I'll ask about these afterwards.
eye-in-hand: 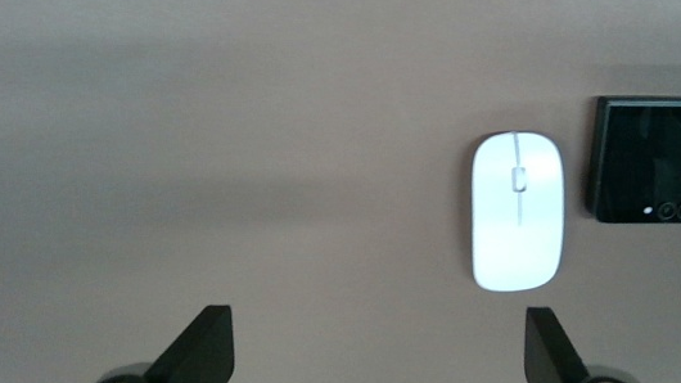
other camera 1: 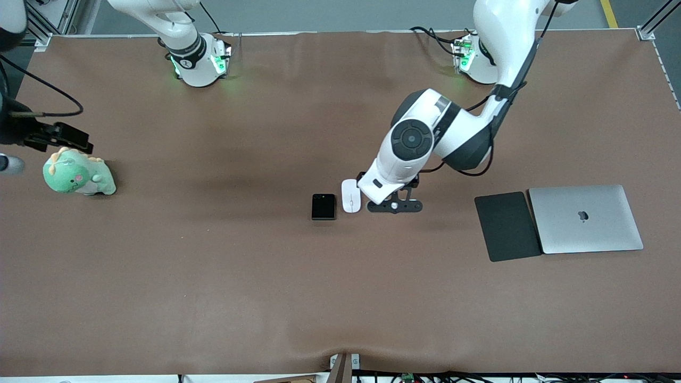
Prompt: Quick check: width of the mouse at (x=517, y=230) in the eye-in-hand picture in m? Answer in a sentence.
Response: To grasp the mouse at (x=517, y=230) in the eye-in-hand picture, the gripper must open about 0.058 metres.

